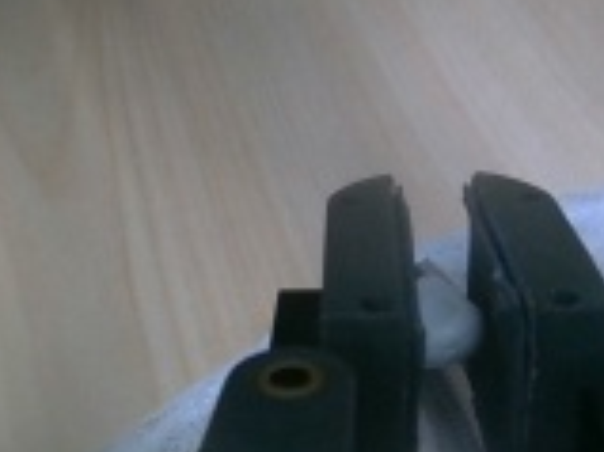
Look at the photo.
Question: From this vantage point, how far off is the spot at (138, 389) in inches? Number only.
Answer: 5.2

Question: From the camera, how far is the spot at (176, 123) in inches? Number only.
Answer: 6.2

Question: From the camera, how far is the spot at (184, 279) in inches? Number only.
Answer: 5.5

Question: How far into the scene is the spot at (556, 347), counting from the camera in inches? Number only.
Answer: 2.9

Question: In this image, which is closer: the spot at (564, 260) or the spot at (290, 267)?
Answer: spot at (564, 260)

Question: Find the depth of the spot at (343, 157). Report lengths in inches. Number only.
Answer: 5.7

